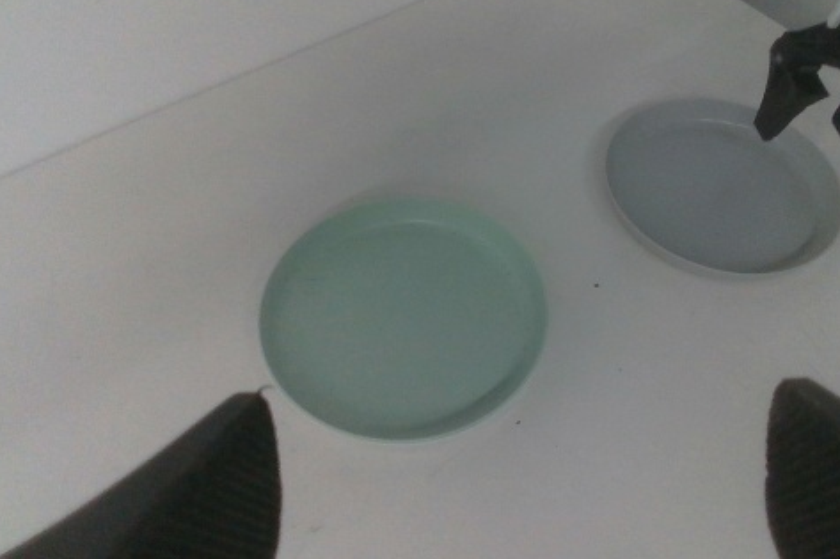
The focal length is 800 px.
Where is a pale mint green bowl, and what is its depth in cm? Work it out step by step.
Location: (402, 318)
Edges: (261, 319), (546, 319)
Apparent size = 546 - 261 = 285 px
Physical size ~ 19.1 cm
Depth = focal length * physical size / apparent size = 800 * 19.1 / 285 = 53.6 cm
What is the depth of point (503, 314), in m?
0.562
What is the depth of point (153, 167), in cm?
63.7
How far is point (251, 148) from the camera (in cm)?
66.4
